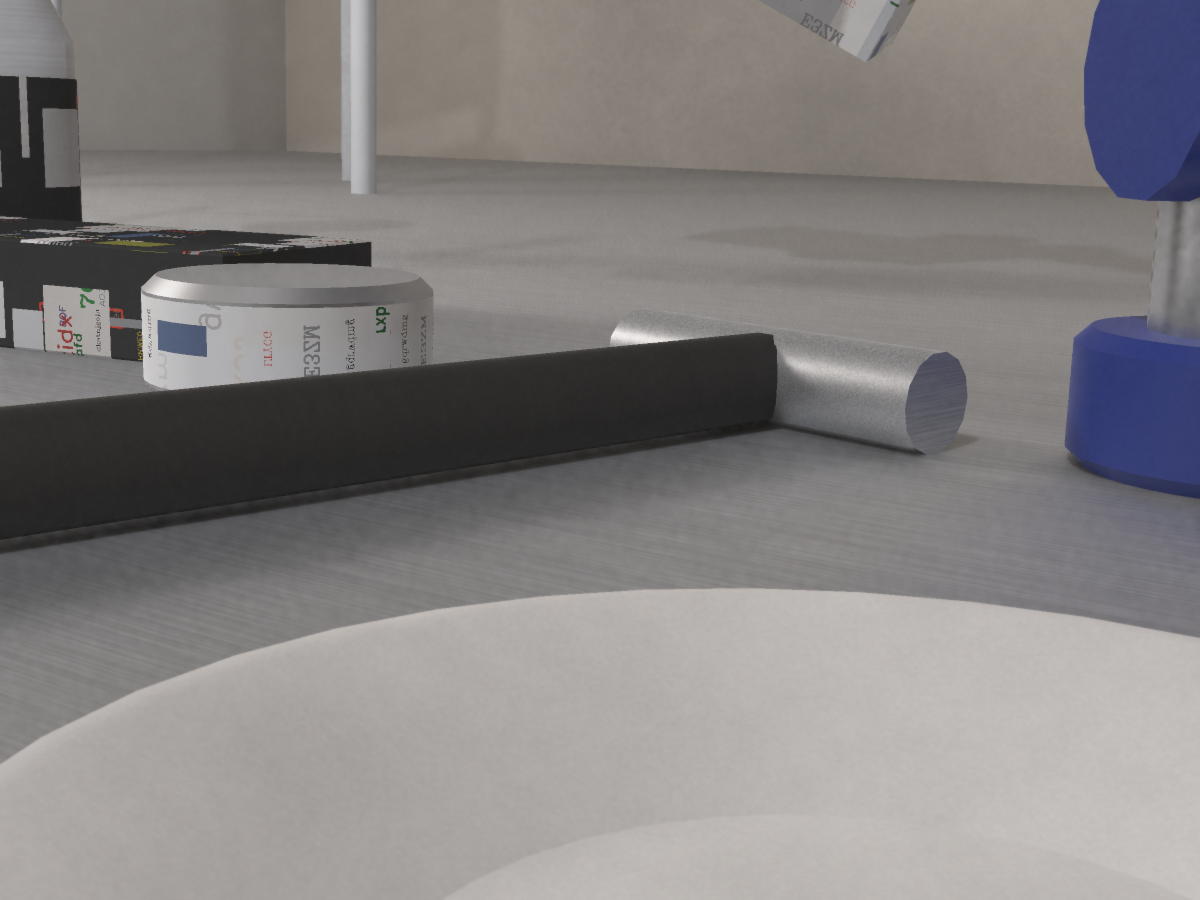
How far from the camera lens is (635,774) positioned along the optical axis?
18.5 centimetres

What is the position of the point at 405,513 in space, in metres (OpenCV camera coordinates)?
(-0.041, 0.013, 0.335)

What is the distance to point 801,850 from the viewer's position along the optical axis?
0.17m

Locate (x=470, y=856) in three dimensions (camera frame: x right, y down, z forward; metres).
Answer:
(-0.014, 0.043, 0.168)

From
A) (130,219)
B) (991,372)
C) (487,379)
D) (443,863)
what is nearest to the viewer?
(443,863)

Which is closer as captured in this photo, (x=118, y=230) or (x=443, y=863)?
(x=443, y=863)

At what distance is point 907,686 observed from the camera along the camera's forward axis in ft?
0.65

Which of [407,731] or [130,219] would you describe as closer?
[407,731]

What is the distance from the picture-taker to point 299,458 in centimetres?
33.3

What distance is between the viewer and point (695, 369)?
41.2cm

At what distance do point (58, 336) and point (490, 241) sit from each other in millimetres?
589

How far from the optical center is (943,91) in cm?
295.4

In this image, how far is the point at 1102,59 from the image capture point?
0.40 metres

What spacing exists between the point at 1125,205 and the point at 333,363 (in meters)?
1.77

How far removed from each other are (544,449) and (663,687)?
190 mm

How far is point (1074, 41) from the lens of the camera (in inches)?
110.46

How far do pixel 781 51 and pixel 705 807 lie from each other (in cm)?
307.7

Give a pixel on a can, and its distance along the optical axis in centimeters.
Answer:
[281,322], 43.4 centimeters
